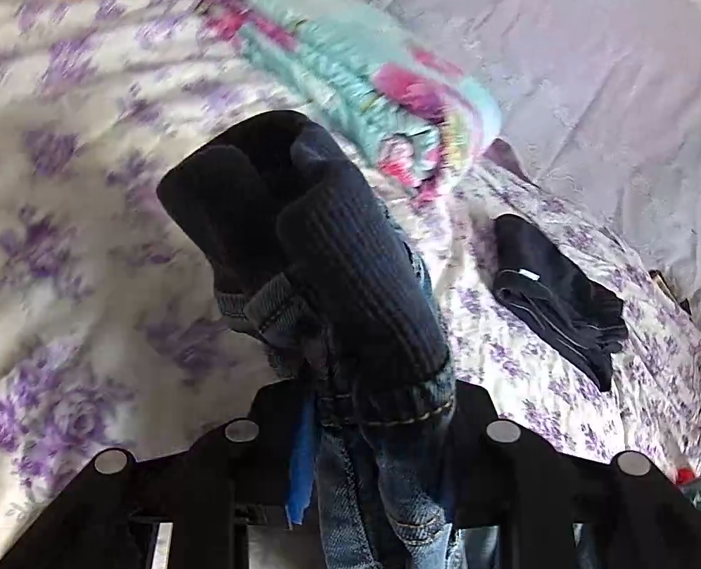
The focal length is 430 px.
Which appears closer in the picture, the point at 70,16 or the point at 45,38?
the point at 45,38

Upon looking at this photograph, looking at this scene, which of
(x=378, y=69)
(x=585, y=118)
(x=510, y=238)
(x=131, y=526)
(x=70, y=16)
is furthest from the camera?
(x=585, y=118)

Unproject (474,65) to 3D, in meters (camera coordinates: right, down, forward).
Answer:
(0.246, -0.437, 0.766)

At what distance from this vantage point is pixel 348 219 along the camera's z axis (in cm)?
8.1

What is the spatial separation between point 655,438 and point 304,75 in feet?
2.463

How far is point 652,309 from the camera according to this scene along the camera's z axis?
0.733 metres

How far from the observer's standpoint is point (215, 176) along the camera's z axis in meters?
0.097

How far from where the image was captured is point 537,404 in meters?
0.398

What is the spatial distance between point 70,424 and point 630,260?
2.999 feet

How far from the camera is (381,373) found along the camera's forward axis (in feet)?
0.281

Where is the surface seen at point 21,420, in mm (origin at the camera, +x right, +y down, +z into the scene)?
(-131, 57, 130)

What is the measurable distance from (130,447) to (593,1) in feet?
3.126

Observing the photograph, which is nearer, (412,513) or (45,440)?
(412,513)

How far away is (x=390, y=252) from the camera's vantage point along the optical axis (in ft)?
0.279

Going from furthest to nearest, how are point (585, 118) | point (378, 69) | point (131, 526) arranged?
1. point (585, 118)
2. point (378, 69)
3. point (131, 526)

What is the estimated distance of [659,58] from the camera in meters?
0.618

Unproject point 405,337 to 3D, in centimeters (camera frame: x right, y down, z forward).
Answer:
(1.1, 1.0, 8.4)

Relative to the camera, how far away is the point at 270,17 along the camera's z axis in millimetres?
481

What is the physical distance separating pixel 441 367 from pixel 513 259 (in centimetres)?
47.8

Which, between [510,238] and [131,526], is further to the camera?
[510,238]

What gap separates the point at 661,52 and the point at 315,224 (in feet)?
3.065

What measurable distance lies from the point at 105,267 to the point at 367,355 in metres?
0.178

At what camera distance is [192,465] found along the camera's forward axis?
71 mm
